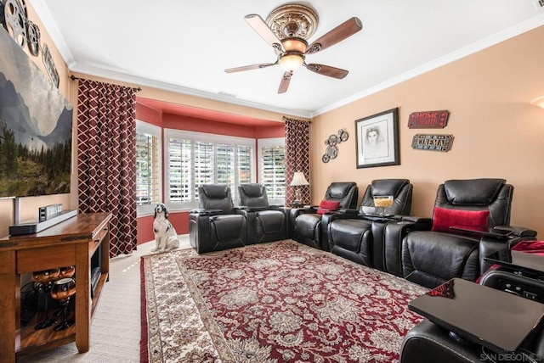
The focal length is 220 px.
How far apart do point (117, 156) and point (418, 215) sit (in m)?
4.40

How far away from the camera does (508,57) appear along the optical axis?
2.41m

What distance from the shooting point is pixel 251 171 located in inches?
207

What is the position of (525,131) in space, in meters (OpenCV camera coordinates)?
(2.61, -0.52, 2.31)

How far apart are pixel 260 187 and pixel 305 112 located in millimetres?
2155

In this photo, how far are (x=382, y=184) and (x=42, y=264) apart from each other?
3.65 meters

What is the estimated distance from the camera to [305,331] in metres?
1.54

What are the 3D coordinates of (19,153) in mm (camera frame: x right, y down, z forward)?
(-1630, -184, 1444)

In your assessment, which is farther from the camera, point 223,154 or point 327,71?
point 223,154

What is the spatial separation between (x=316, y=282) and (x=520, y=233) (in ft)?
5.60

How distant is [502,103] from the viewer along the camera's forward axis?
97.0 inches

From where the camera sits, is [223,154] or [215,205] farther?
[223,154]

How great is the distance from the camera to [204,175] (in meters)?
4.67

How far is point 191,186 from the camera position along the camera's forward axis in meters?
4.53

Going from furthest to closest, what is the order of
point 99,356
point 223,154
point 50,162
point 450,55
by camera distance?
point 223,154 > point 450,55 > point 50,162 > point 99,356

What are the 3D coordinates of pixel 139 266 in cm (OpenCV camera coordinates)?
(-165, 106, 279)

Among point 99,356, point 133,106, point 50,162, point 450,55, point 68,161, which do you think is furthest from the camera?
point 133,106

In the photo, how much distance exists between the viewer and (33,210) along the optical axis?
1.93m

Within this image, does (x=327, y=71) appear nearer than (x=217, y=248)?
Yes

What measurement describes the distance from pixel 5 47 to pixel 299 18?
7.02 ft

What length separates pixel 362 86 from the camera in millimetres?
3750

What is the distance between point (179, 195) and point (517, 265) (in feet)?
14.6

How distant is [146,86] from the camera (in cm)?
353
